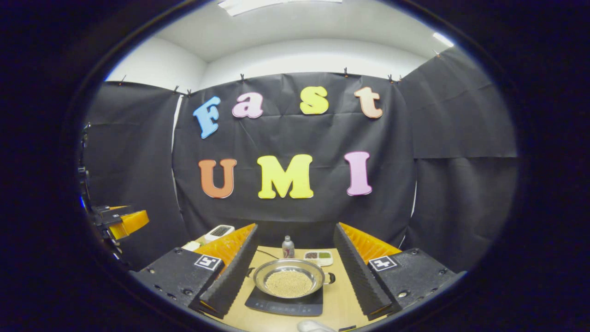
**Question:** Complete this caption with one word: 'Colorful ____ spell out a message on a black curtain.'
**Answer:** Letters

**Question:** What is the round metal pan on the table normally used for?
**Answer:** Cooking food

**Question:** Give me the range from the camera to the point at pixel (319, 257). I need it in millimeters.
**Answer:** approx. 705 mm

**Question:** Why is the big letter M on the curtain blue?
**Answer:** The letter M is actually yellow, not blue.

